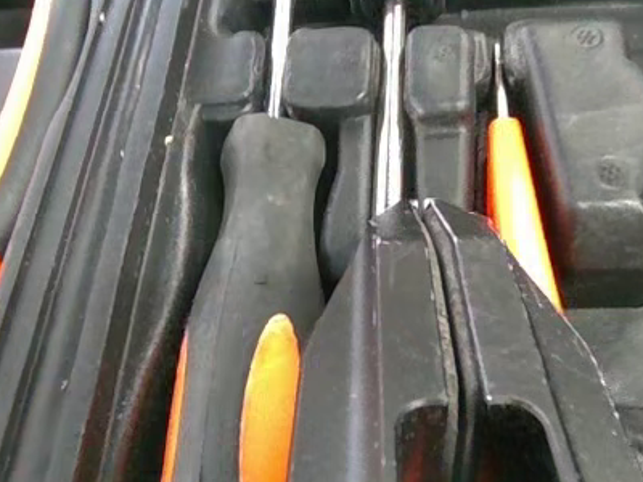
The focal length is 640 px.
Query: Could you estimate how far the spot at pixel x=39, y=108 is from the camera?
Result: 12.5 cm
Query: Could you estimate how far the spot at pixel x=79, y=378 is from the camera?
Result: 10.0 cm
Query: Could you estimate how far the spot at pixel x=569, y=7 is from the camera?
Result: 14.0 cm
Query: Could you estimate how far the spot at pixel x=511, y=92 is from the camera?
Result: 11.8 cm
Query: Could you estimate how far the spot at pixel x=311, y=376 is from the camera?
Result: 6.5 cm
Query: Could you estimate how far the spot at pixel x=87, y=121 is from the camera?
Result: 12.0 cm
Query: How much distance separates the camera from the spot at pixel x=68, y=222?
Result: 11.1 cm
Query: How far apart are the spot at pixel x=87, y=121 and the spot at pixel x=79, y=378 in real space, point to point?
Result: 4.8 cm
